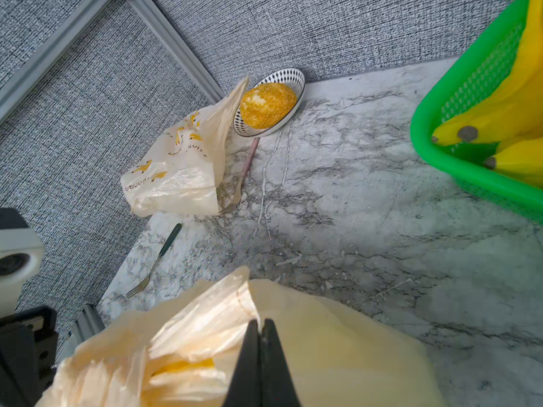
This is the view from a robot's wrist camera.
Q1. camera distance: the point at x=160, y=144 less than the point at x=377, y=206? Reply YES or NO.
A1. NO

Q2. What is the distance between the point at x=200, y=250 and the point at x=97, y=245, measured point to point, in centimetres? Just the number.
A2. 38.7

Q3. How do the point at x=200, y=250 and the point at x=483, y=142 compare, which is closer to the camera?
A3. point at x=483, y=142

Q4. i need the depth for the point at x=97, y=245
In centimetres, please. Just the number.
A4. 69.2

Q5. At what distance from the camera does the point at x=401, y=232 appear, in centimetres? Just the number.
A5. 33.2

